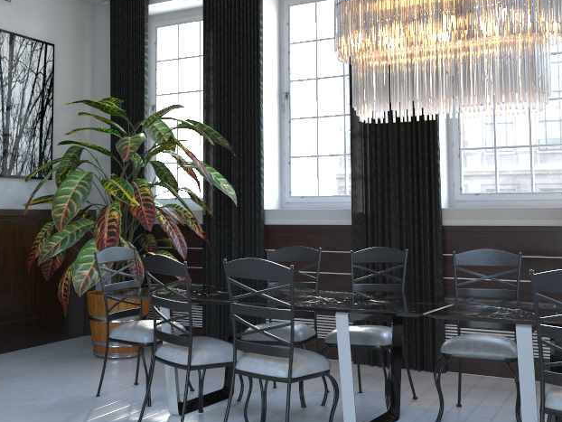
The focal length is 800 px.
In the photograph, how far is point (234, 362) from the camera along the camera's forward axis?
4.12m

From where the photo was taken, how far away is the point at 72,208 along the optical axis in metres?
6.09

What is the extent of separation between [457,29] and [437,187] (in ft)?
7.25

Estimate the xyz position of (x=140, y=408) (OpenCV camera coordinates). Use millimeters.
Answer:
(-852, 1191, 4916)

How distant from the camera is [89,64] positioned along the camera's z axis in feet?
25.9

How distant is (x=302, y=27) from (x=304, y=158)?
1.19 m

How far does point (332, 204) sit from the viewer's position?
6.98 meters

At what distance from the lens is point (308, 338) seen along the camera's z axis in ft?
16.8

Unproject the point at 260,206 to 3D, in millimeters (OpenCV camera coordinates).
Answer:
(-175, -41, 6853)

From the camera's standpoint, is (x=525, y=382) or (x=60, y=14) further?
(x=60, y=14)

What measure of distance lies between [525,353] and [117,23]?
17.6ft

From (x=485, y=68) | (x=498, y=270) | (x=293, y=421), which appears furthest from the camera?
(x=498, y=270)

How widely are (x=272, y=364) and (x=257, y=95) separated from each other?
3.36m

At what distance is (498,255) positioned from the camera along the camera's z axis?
498cm

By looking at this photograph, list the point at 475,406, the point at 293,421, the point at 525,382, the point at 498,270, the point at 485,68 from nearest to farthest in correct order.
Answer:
the point at 525,382 < the point at 485,68 < the point at 293,421 < the point at 475,406 < the point at 498,270

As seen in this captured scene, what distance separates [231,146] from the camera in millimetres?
6960

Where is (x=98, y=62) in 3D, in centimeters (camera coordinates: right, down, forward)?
(-183, -149, 789)

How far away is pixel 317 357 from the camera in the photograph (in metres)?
4.17

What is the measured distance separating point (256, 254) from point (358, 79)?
8.99 ft

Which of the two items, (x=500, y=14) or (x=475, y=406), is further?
(x=475, y=406)

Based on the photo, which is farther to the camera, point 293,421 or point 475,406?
point 475,406

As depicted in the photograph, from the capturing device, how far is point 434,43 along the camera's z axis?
4.11 metres

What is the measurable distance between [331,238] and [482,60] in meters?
2.83
